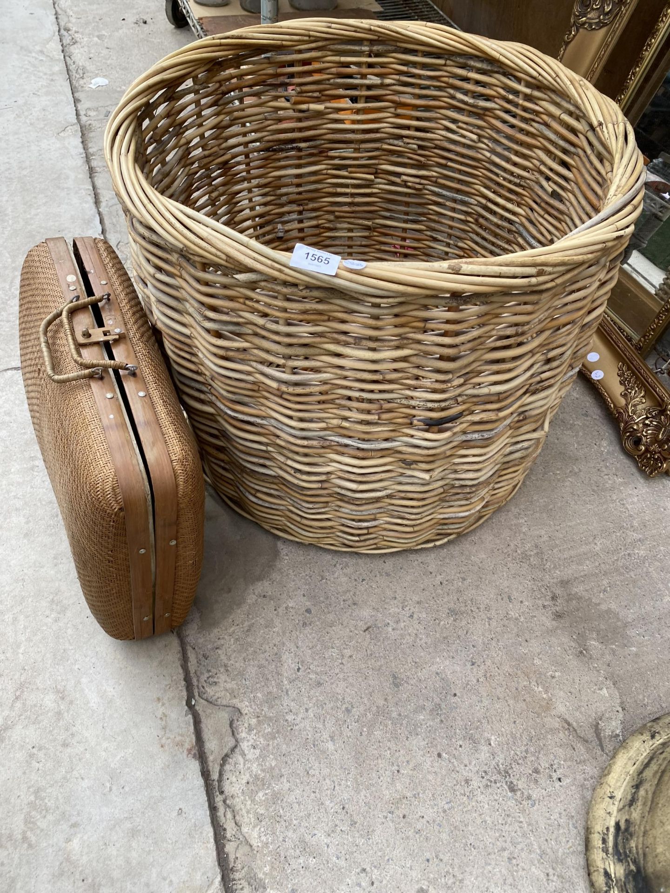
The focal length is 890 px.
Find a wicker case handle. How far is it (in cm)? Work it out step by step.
Position in the image: (71, 341)
Edges: (59, 307), (88, 378)
Apparent size = √((88 - 59)² + (378 - 307)²) = 77 px
Actual size ≈ 8.1 cm
Depth = focal length × actual size / apparent size = 890 × 8.1 / 77 = 93.6 cm
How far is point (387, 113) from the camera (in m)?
1.363
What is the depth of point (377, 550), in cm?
119.9
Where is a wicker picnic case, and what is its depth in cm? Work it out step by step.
Position in the image: (110, 436)
Edges: (62, 238), (158, 632)
Apparent size = √((158 - 62)² + (632 - 238)²) = 406 px
Actual size ≈ 43.7 cm
Depth = focal length × actual size / apparent size = 890 × 43.7 / 406 = 95.8 cm
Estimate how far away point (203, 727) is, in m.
1.056
